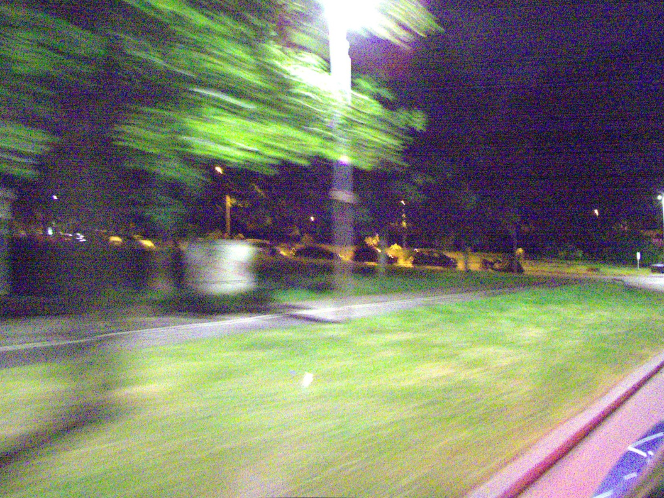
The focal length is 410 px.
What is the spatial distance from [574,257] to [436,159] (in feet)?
114

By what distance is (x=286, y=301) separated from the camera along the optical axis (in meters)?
11.5

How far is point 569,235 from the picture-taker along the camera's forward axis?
4408 centimetres

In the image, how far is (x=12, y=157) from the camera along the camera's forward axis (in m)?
17.2

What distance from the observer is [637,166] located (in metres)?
49.6

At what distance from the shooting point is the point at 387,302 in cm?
1177

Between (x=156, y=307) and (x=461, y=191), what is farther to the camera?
(x=461, y=191)

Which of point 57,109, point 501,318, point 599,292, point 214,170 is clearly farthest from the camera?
point 214,170

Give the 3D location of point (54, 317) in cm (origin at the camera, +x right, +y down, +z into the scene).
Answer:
(-600, 143, 862)

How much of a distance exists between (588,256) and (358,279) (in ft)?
118

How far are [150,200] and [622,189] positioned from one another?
54.6 meters

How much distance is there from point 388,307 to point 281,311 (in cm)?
274

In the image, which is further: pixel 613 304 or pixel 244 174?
pixel 244 174

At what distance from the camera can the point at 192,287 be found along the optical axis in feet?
37.6

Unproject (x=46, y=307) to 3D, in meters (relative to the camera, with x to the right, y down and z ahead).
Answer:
(-7.17, 1.42, 9.98)

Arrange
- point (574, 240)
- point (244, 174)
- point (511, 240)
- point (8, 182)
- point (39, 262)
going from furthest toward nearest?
point (511, 240) > point (574, 240) > point (39, 262) > point (244, 174) > point (8, 182)

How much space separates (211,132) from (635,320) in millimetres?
9135

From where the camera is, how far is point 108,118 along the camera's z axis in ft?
9.85

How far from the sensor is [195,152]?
397cm

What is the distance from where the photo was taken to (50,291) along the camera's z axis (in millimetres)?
13608

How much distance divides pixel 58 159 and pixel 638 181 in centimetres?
5759

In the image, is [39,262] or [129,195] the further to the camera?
[39,262]

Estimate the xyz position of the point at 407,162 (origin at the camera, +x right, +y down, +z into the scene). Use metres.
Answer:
(2.71, -3.01, 15.00)
